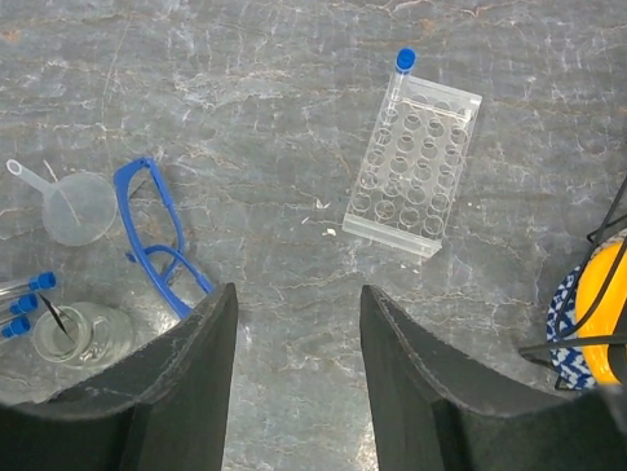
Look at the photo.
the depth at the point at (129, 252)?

Approximately 41.1 centimetres.

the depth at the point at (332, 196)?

Approximately 42.2 centimetres.

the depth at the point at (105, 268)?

Approximately 40.9 centimetres.

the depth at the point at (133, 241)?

Approximately 35.8 centimetres.

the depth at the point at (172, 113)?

Approximately 44.0 centimetres.

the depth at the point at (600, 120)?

Approximately 43.6 centimetres.

